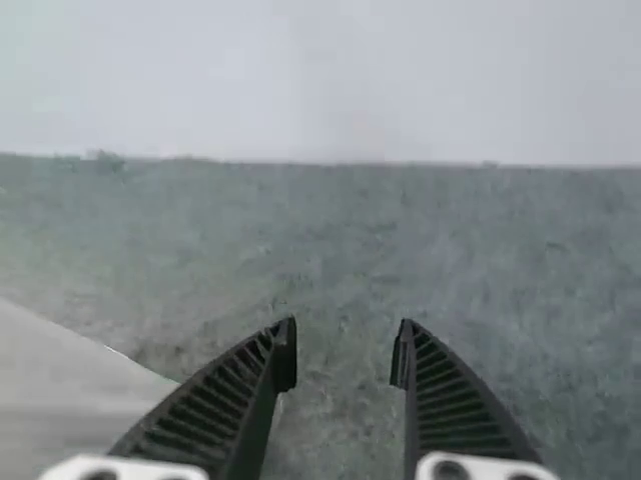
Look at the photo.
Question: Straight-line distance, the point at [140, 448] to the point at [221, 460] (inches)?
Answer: Going straight from the point at [140, 448] to the point at [221, 460] covers 0.6 inches.

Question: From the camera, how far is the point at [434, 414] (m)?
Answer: The z-distance from the camera to the point at [434, 414] is 0.090 metres.

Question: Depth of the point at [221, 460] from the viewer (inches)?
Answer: The range from the camera to the point at [221, 460] is 3.1 inches.

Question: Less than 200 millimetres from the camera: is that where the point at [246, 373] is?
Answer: Yes

